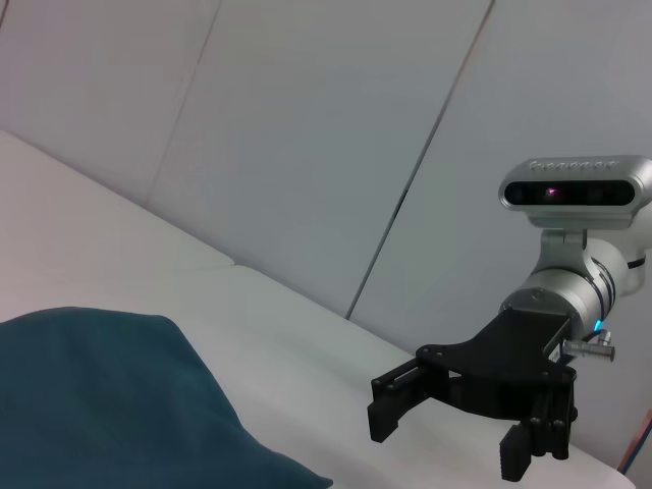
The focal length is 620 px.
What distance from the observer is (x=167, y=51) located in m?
1.00

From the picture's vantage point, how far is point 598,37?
0.79 metres

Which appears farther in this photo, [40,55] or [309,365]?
[40,55]

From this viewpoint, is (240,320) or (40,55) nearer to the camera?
(240,320)

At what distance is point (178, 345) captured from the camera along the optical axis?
54.0 centimetres

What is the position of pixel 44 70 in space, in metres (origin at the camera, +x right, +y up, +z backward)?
(-0.473, 0.307, -1.081)

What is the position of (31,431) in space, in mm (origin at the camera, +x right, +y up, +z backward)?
(-173, -110, -378)

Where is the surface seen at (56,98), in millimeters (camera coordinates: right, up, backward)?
(-450, 259, -1075)

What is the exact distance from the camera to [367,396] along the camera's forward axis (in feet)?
2.15

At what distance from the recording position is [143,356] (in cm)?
52.2

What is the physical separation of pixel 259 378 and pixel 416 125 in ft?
1.50

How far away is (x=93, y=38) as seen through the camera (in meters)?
1.05

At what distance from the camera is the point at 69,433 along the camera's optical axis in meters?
0.39

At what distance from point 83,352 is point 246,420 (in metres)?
0.14

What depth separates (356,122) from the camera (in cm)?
90.7

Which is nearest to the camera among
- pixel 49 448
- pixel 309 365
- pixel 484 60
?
pixel 49 448

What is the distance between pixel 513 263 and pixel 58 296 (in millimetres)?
567

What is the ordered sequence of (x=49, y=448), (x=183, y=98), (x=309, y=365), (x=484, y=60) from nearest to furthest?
(x=49, y=448) < (x=309, y=365) < (x=484, y=60) < (x=183, y=98)

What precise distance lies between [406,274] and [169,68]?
50.4 cm

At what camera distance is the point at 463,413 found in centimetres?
73.3

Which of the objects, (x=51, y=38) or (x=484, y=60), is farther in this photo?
(x=51, y=38)

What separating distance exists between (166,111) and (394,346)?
522mm

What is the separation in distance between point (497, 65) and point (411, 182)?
191mm
